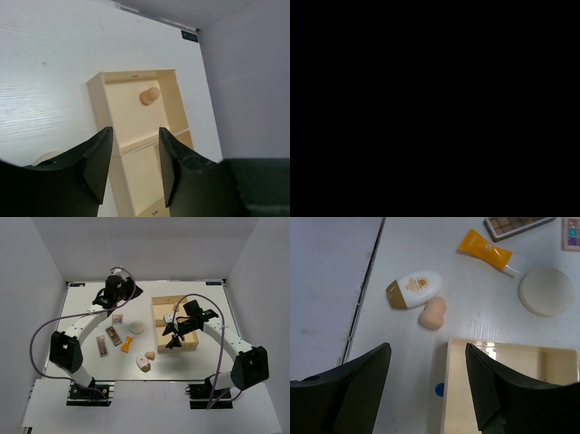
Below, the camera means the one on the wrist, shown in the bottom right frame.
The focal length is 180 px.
Q: Please estimate the fingertips' distance from the orange tube seen at [487, 251]. Report lengths in centimeters.
A: 23.4 cm
Q: how much further forward from the gripper tips to the round cream disc seen at [546, 291]
Report lengths in centimeters.
A: 16.2 cm
Q: Identify whether the round cream disc seen at [546, 291] is left or right of the gripper in the image.
A: right
